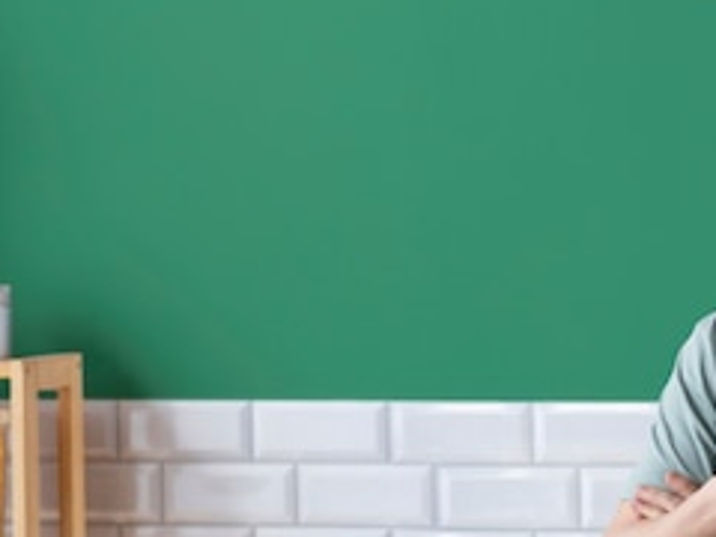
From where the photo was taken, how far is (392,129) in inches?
179

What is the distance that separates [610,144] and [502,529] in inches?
24.0

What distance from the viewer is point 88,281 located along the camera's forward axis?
4680mm

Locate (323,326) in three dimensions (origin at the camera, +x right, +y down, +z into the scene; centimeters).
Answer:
(-5, 9, 458)

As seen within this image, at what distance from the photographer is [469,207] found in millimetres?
4518

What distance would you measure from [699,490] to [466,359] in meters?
1.17

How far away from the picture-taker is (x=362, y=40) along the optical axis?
4562mm

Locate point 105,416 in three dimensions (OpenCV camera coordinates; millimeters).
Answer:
(-398, 233, 4669)

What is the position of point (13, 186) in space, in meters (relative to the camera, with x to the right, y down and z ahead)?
(-0.55, -0.13, 4.72)

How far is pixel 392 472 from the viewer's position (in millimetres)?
4538

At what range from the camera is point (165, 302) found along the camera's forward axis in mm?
4652

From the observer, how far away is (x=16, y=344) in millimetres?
4721

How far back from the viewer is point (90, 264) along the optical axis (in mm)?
4681

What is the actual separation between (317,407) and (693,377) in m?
1.13

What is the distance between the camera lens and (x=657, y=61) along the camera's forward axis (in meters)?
4.43

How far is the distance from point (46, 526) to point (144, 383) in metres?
0.29

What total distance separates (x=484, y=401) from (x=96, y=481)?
25.4 inches

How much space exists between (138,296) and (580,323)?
0.71 meters
